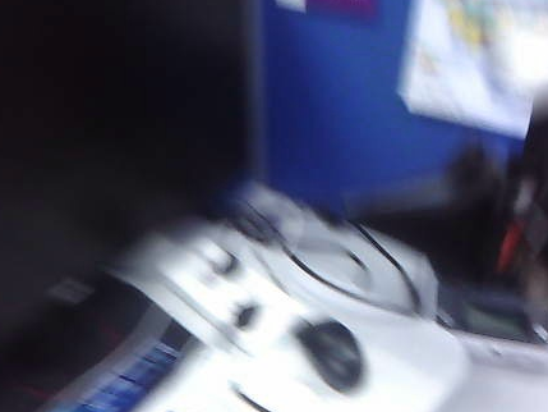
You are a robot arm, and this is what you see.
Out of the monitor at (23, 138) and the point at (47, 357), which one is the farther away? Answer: The point at (47, 357) is further away.
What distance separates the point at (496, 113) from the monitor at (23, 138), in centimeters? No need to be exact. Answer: 57 cm or so.
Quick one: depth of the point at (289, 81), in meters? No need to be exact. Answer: Somewhere near 0.93 m.
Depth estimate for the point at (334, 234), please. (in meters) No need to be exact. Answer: That's 0.99 m.
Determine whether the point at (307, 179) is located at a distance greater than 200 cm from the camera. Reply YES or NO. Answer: NO.
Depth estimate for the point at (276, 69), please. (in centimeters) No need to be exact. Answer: 93 cm or so.
